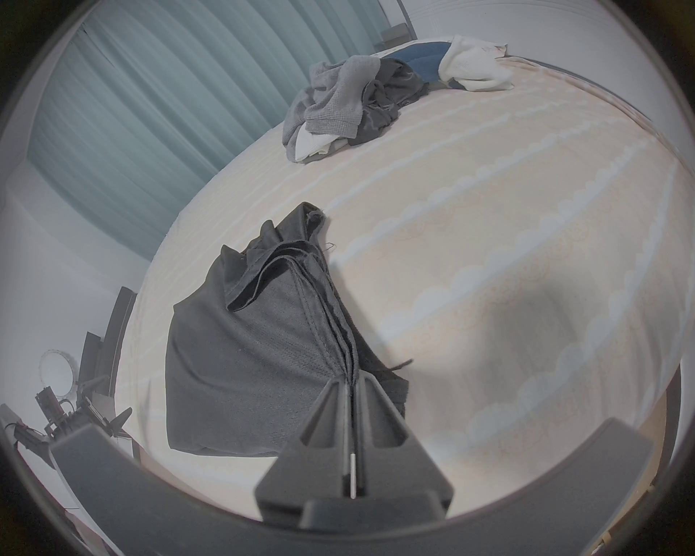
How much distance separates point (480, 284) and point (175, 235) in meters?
1.136

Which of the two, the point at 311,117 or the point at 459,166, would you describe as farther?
the point at 311,117

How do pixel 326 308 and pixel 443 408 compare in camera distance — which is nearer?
pixel 443 408

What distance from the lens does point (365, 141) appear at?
25.0 cm

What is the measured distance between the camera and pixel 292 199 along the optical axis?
0.254 m

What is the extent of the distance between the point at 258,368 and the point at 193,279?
30.1 centimetres

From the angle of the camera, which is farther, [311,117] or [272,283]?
[311,117]

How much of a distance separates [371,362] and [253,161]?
0.719 meters

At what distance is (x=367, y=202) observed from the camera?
18.1cm

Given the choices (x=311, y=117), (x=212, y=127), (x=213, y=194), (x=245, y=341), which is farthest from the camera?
(x=212, y=127)

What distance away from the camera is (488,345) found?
0.280 feet

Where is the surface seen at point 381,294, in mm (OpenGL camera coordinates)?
(24, -11, -130)

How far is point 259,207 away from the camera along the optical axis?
30.0 cm

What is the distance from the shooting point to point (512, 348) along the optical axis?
7.8 centimetres

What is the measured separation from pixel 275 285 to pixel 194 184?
1.854 meters

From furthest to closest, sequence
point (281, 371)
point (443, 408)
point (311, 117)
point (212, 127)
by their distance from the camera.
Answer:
point (212, 127) → point (311, 117) → point (281, 371) → point (443, 408)

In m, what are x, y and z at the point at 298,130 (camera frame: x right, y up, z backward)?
(-0.096, 0.290, -0.303)

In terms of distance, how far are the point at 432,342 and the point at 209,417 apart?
0.200m

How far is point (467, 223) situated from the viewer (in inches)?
4.89

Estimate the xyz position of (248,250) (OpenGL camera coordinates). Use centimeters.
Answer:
(-11.2, 3.2, -19.8)

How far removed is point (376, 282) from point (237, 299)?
0.129 meters

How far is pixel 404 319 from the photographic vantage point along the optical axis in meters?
0.115

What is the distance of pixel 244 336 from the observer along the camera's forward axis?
146 mm
